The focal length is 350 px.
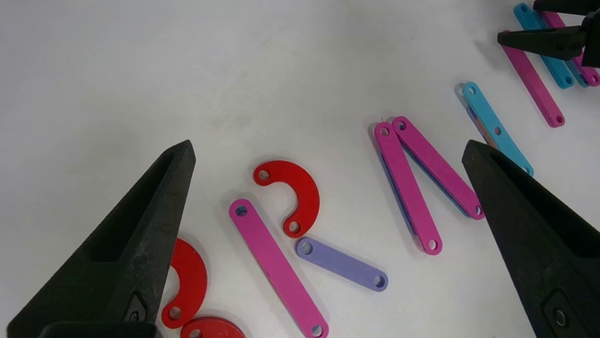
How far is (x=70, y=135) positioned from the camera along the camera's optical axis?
27.0 centimetres

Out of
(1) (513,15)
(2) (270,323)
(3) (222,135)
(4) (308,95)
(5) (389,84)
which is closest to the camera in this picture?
(2) (270,323)

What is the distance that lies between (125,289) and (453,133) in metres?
0.349

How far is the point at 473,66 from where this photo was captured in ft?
1.249

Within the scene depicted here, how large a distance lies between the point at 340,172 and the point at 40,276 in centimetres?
24.4

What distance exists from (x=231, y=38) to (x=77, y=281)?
0.288 metres

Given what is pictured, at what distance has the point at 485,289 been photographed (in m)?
0.326

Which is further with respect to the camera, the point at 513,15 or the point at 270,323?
the point at 513,15

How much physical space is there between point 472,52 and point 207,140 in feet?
1.000

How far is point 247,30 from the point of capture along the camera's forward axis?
0.324 m

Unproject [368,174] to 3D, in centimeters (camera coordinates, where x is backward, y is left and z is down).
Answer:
(-32.3, -6.4, 0.5)

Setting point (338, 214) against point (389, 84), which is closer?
point (338, 214)

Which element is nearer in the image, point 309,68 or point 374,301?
point 374,301

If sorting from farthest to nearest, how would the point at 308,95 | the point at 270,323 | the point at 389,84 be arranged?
the point at 389,84, the point at 308,95, the point at 270,323

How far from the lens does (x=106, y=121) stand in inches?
10.96

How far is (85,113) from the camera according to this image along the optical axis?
276mm

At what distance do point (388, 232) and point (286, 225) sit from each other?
3.80 inches

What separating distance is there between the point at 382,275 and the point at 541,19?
37.2 centimetres

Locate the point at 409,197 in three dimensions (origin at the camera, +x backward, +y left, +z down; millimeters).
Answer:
(-317, -101, 26)

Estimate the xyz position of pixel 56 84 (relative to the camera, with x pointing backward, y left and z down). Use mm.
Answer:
(-275, 194, -67)

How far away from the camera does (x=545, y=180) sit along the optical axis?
0.371m

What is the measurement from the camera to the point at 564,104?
401mm

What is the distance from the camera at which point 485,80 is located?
38.0cm
